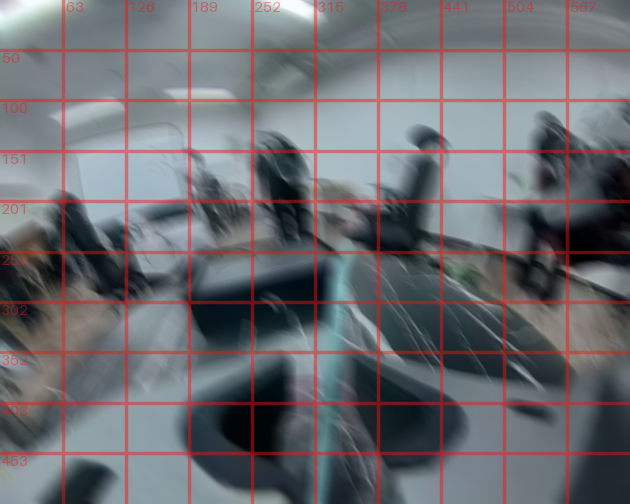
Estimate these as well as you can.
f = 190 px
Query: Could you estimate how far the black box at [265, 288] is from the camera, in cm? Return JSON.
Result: {"result_cm": 26}
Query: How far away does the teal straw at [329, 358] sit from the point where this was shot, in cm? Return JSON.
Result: {"result_cm": 10}
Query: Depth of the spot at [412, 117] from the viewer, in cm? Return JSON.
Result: {"result_cm": 215}
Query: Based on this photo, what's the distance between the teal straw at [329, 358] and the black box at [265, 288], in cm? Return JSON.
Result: {"result_cm": 18}
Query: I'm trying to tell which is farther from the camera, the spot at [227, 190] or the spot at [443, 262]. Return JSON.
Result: {"result": "spot at [227, 190]"}
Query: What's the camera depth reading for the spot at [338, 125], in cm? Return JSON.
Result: {"result_cm": 307}
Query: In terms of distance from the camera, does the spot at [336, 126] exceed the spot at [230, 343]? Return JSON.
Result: {"result": true}
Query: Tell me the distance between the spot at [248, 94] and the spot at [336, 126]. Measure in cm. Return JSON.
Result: {"result_cm": 272}
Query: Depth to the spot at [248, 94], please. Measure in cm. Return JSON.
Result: {"result_cm": 383}
